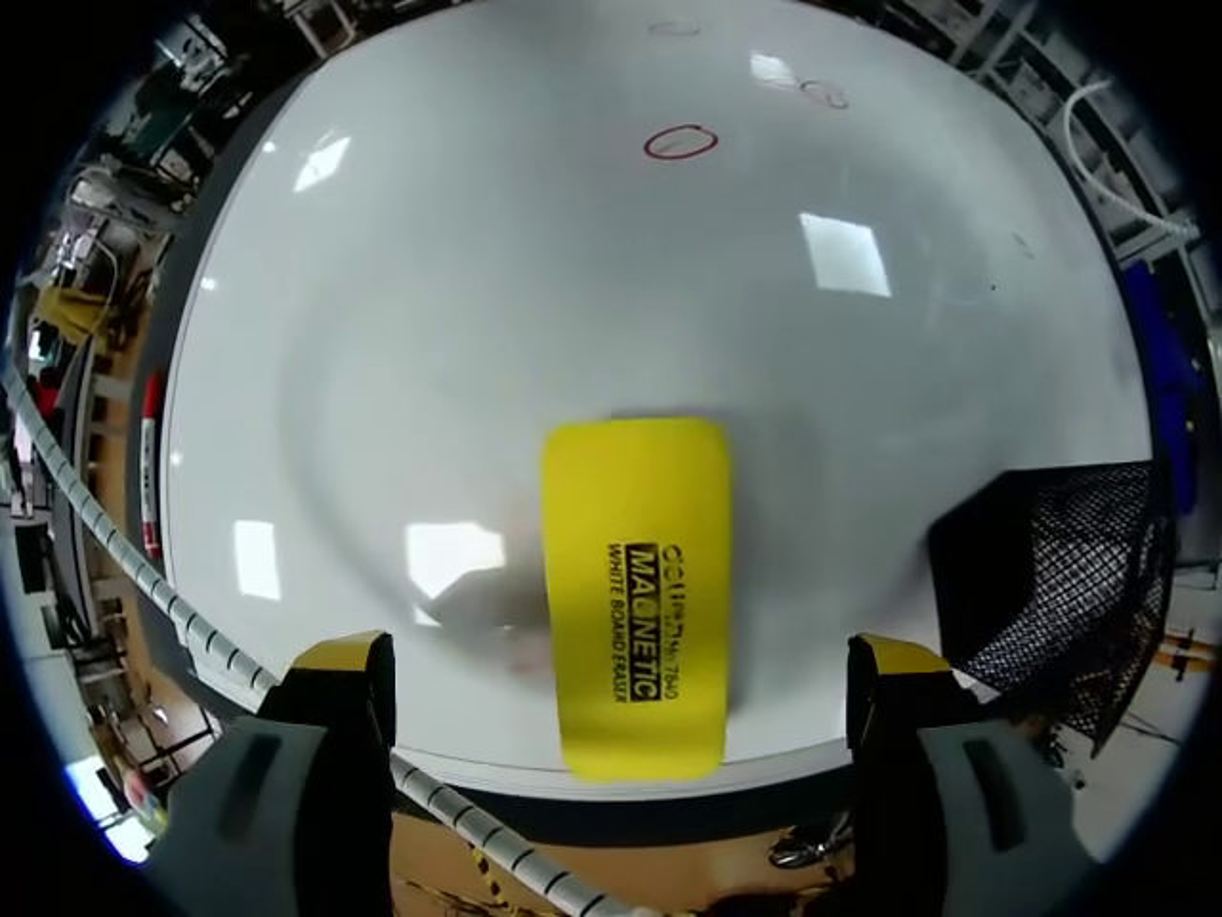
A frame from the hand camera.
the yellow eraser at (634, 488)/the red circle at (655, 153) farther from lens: The red circle
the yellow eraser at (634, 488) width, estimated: 4.8 centimeters
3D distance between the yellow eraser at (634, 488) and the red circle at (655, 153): 14.7 centimeters
